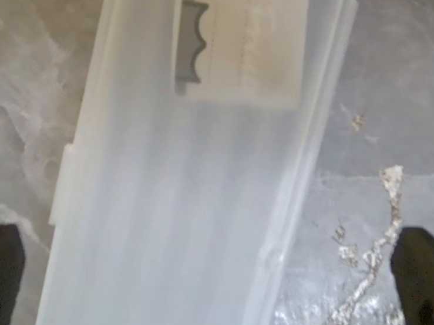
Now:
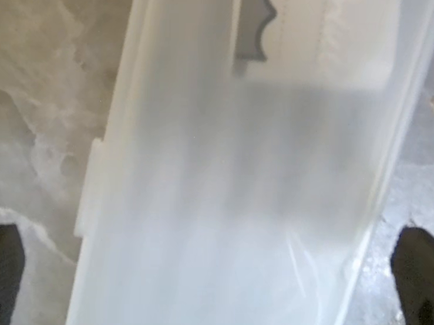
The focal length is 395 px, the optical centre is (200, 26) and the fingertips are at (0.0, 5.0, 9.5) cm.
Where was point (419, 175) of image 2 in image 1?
[345, 185]
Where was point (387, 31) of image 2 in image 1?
[295, 60]
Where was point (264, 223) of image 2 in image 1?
[206, 224]
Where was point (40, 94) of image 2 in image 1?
[30, 108]
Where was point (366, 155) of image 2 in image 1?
[287, 164]
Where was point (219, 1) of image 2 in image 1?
[163, 34]
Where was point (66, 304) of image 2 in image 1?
[40, 288]
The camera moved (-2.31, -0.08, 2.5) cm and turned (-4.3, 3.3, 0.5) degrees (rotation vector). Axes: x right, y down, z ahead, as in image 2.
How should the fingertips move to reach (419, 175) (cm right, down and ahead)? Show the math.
Match in image 1: (345, 185)
Lens distortion: small
Without the rotation = (345, 185) rotated by (4.3, -3.3, -0.5) degrees = (317, 148)
Disparity in x = 317 - 419 = -102 px
Pixels from centre = 317 - 200 = 117 px
Depth = (focal length * move right - pixels from centre * move ahead) / disparity = (395 * (-2.31) - 117 * 2.5) / (-102) = (-912.45 - 292.5) / (-102) = -1204.95 / (-102) = 11.8 cm
Right of the camera ~ 6.5 cm
Down from the camera ~ 4.2 cm
Offset = (right, down, depth) - fingertips = (6.5, 4.2, 11.8) - (0.0, 5.0, 9.5) = (6.5, -0.8, 2.3) cm
Between the fingers? no
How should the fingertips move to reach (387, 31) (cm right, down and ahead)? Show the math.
Match in image 1: (295, 60)
Lens distortion: small
Without the rotation = (295, 60) rotated by (4.3, -3.3, -0.5) degrees = (271, 29)
Disparity in x = 271 - 387 = -116 px
Pixels from centre = 271 - 200 = 71 px
Depth = (focal length * move right - pixels from centre * move ahead) / disparity = (395 * (-2.31) - 71 * 2.5) / (-116) = (-912.45 - 177.5) / (-116) = -1089.95 / (-116) = 9.4 cm
Right of the camera = (x - centre x) * depth / focal length = (387 - 200) * 9.4 / 395 = 4.5 cm
Down from the camera = (y - centre y) * depth / focal length = (31 - 26) * 9.4 / 395 = 0.1 cm
Offset = (right, down, depth) - fingertips = (4.5, 0.1, 9.4) - (0.0, 5.0, 9.5) = (4.5, -4.9, -0.1) cm
Between the fingers? no
